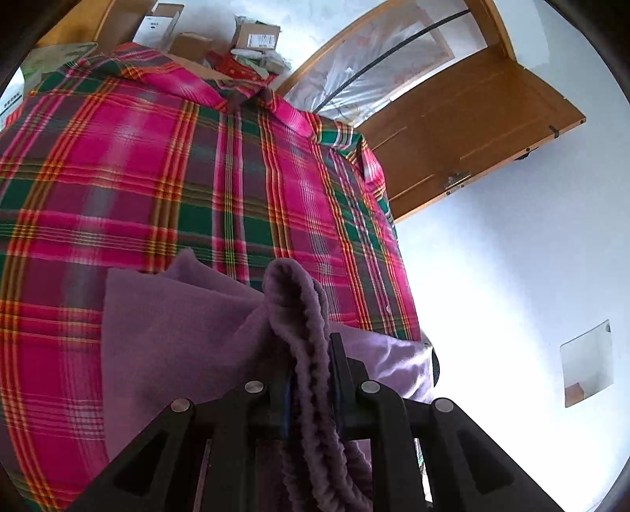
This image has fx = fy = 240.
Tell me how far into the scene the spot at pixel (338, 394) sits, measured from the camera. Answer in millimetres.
77 mm
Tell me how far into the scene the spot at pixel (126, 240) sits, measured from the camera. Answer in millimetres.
157 mm
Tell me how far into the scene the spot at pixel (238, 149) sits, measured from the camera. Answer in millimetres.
291 mm
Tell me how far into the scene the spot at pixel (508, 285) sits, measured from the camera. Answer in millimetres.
1055 mm
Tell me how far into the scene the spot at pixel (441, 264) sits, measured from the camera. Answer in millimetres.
1385 mm
